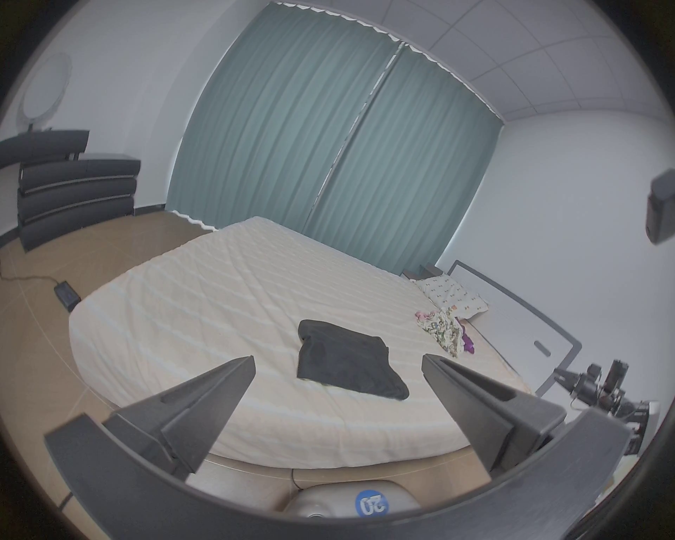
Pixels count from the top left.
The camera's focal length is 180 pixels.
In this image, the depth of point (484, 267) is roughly 1.45m.
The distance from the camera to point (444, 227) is 1.98m.
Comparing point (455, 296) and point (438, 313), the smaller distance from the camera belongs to point (438, 313).
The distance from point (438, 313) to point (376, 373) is 0.66m.
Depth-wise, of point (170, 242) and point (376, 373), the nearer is point (376, 373).
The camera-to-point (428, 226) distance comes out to 1.97m.
